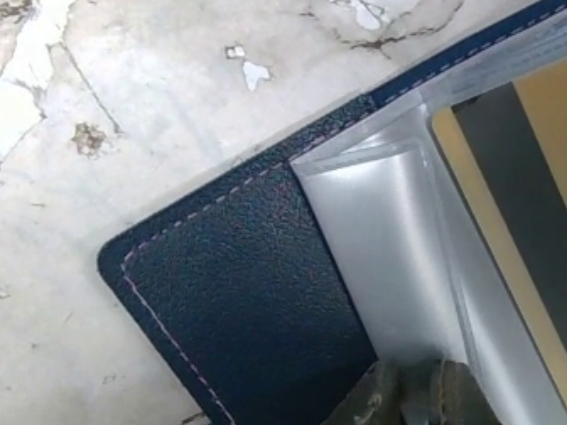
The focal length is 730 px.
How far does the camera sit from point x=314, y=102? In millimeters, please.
141

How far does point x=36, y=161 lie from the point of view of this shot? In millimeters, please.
139

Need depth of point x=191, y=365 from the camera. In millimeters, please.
146

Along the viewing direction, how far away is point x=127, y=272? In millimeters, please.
143

